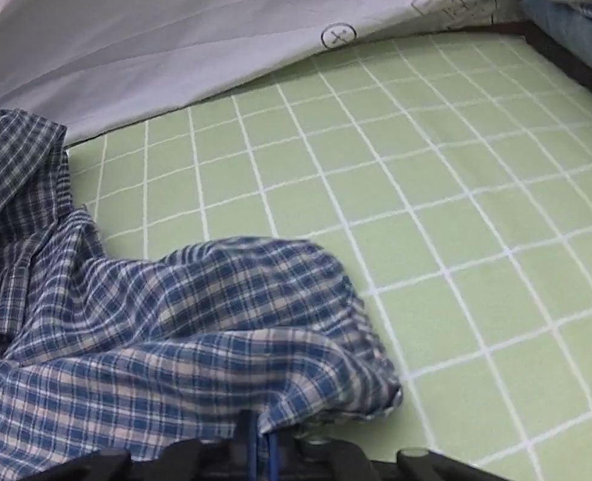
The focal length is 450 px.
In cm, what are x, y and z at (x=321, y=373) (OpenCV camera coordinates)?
(0.8, 4.2, 14.0)

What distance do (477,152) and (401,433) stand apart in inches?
7.33

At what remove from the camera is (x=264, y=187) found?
259mm

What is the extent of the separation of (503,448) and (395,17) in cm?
33.7

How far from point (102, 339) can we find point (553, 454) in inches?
7.85

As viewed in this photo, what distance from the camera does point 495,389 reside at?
15.9cm

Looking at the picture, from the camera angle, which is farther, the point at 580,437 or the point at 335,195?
the point at 335,195

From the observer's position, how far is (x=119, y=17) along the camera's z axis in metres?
0.339

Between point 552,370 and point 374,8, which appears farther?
point 374,8

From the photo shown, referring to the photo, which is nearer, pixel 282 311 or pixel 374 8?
pixel 282 311

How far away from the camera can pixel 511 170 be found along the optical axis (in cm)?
25.0

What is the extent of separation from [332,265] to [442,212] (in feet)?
0.235

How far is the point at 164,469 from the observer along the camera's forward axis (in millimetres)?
75

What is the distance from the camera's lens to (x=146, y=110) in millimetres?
350

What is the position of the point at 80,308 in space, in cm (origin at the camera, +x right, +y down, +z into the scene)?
(-10.9, 3.2, 20.8)

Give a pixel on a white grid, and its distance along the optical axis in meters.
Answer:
[499, 263], 0.202 meters

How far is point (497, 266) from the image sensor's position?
201 mm

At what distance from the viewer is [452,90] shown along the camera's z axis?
0.321 m
